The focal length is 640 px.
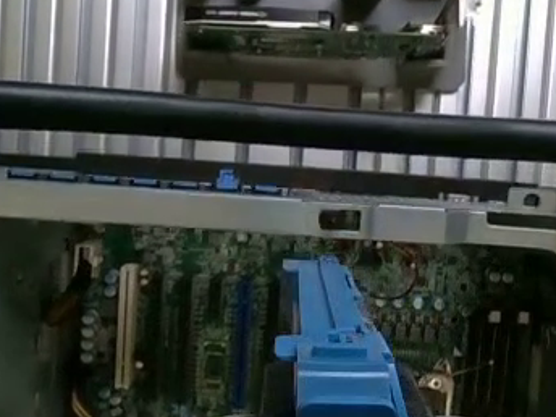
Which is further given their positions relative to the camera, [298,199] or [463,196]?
[463,196]

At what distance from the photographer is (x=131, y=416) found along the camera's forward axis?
0.462m

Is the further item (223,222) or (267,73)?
(267,73)

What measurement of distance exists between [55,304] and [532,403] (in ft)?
1.105

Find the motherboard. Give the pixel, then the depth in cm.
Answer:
(417, 299), 44.9 cm

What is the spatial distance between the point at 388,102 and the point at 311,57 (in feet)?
0.222

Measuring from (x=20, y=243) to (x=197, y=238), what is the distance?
13.0 cm

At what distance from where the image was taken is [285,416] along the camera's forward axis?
119mm

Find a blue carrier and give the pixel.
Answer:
(340,364)

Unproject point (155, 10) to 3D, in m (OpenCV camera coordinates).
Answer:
(-0.088, -0.142, 0.458)

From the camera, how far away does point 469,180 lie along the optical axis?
0.448 metres

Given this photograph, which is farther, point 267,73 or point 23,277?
point 267,73

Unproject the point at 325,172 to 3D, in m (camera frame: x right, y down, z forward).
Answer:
(0.034, -0.026, 0.453)

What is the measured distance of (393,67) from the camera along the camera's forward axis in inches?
17.86

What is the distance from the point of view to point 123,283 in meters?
0.441

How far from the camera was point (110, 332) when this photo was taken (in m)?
0.456

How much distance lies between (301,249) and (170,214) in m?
0.172

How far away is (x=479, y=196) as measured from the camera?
445mm

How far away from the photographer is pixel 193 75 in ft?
1.502

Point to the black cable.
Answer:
(290, 120)
